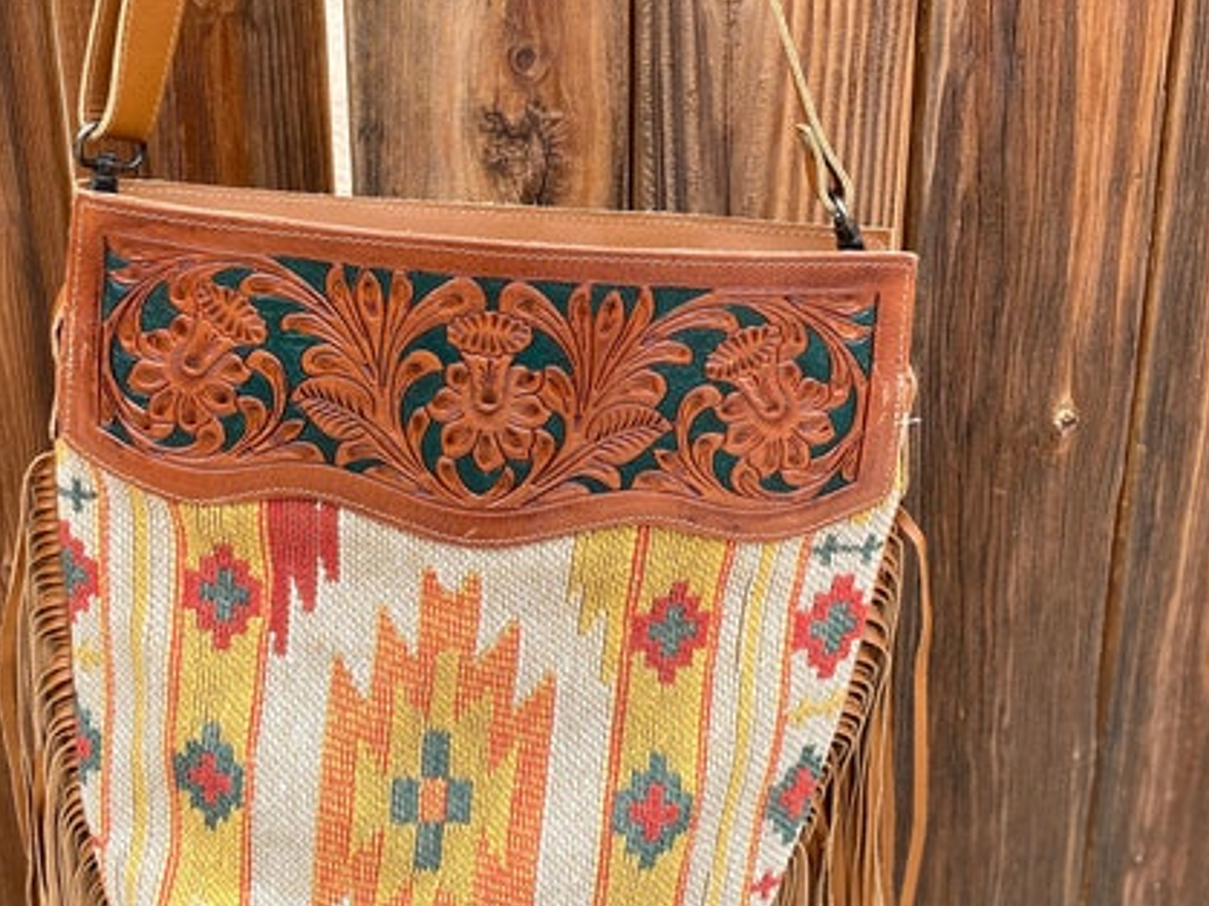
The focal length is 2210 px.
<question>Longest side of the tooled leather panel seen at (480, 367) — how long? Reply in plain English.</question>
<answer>0.322m or so.</answer>
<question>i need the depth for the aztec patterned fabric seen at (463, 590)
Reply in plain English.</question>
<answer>The camera is 0.870m from the aztec patterned fabric seen at (463, 590).</answer>
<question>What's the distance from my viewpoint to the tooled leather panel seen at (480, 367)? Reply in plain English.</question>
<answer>The depth is 0.837m.</answer>
